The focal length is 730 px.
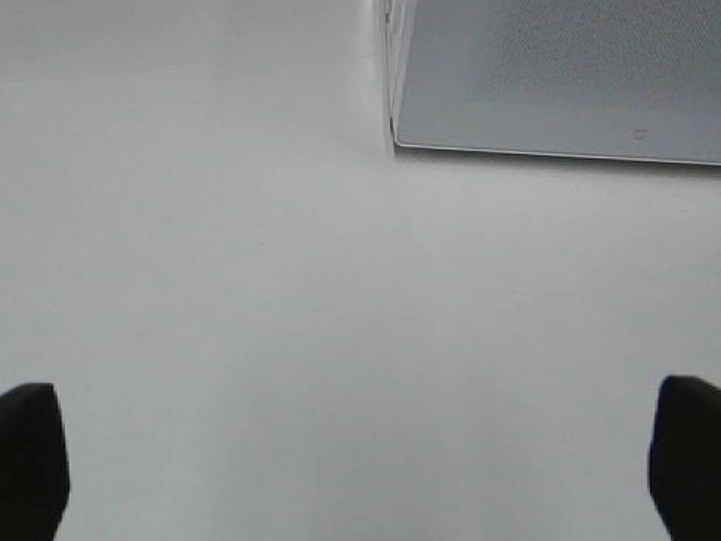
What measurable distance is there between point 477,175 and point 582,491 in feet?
0.747

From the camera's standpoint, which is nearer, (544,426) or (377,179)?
(544,426)

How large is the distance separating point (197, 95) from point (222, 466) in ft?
0.995

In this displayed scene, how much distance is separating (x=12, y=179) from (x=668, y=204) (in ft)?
1.447

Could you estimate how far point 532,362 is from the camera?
0.413 metres

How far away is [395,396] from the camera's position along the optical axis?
395 millimetres

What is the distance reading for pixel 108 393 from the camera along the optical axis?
1.270 ft

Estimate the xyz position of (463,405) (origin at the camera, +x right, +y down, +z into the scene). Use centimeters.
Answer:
(5.5, 7.2, 39.3)

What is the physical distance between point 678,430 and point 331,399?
0.947 ft

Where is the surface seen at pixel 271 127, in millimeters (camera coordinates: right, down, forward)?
(-66, -105, 534)

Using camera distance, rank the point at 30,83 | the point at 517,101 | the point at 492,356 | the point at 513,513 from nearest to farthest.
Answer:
the point at 513,513, the point at 492,356, the point at 517,101, the point at 30,83

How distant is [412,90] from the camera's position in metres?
0.472

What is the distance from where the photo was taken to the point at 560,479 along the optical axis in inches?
14.56

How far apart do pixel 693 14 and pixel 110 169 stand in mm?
381

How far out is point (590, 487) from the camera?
36.8 cm

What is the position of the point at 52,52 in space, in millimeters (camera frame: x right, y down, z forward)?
(-245, -174, 580)

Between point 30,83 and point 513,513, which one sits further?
point 30,83

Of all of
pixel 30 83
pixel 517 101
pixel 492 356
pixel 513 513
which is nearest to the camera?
pixel 513 513

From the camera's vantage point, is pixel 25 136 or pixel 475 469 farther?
pixel 25 136

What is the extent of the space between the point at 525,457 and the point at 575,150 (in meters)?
0.230

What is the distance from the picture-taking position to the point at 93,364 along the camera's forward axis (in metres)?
0.398

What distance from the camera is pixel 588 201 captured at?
496mm

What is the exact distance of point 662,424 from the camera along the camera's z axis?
0.117 m
